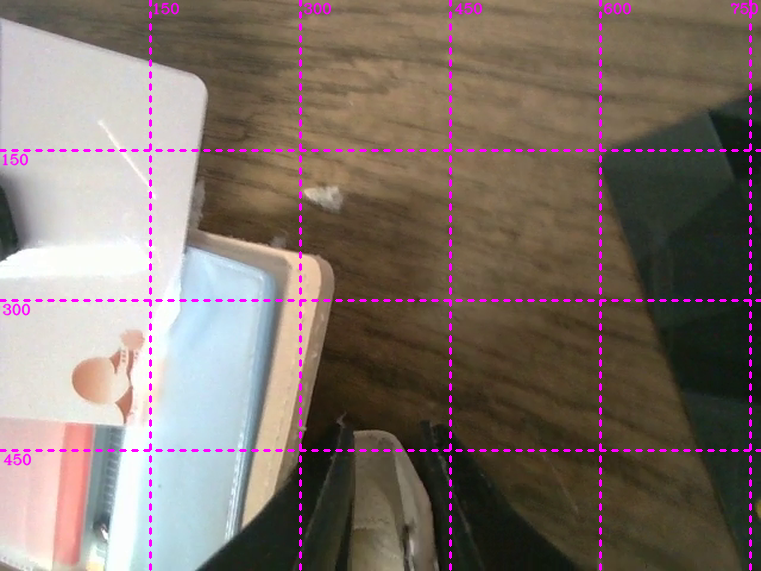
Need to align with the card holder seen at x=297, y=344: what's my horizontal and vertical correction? left: 16 mm; up: 26 mm
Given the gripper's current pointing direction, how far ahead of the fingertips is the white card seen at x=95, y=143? 22 mm
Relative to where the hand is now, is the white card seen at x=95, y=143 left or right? left
